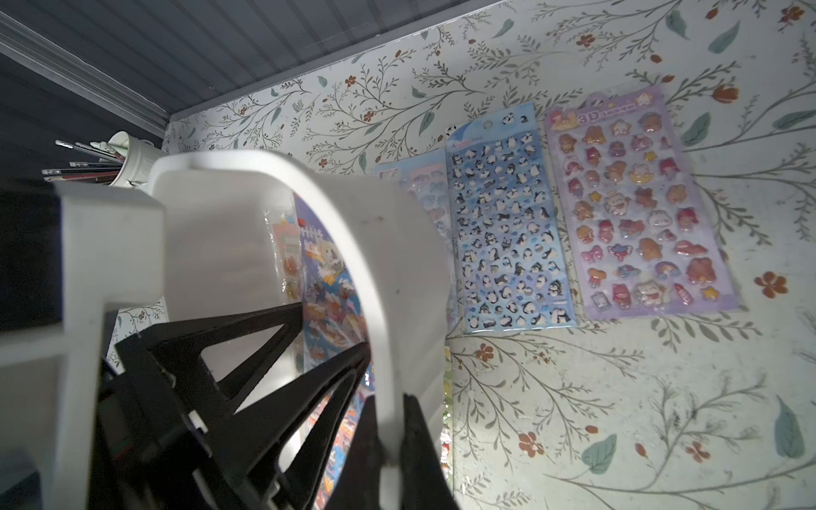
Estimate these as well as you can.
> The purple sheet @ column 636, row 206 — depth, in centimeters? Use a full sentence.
The distance between the lens and the purple sheet @ column 636, row 206 is 25 centimeters.
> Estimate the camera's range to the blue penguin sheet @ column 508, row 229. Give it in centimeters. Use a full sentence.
The camera is separated from the blue penguin sheet @ column 508, row 229 by 29 centimeters.
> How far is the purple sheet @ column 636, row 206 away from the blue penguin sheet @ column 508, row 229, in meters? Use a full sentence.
The vector from the purple sheet @ column 636, row 206 to the blue penguin sheet @ column 508, row 229 has a length of 0.11 meters.
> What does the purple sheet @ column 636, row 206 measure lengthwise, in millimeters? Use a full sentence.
The maximum extent of the purple sheet @ column 636, row 206 is roughly 190 millimeters.
